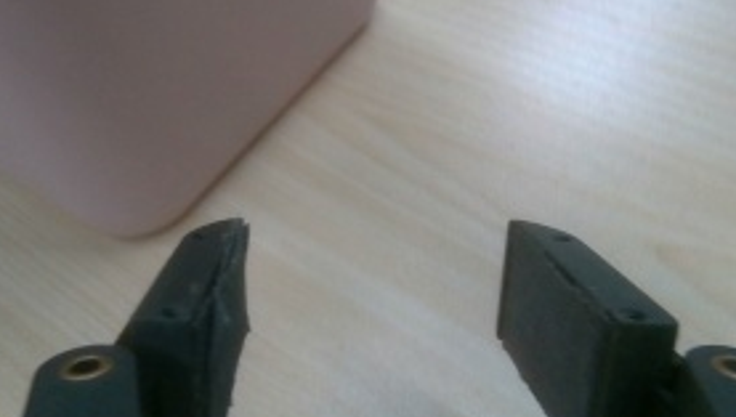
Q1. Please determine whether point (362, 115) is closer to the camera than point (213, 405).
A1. No

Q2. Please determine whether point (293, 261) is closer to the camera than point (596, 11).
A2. Yes

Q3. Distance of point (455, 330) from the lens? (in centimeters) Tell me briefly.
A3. Depth: 15 centimetres.

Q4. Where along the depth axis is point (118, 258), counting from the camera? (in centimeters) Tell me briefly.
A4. Roughly 16 centimetres from the viewpoint.

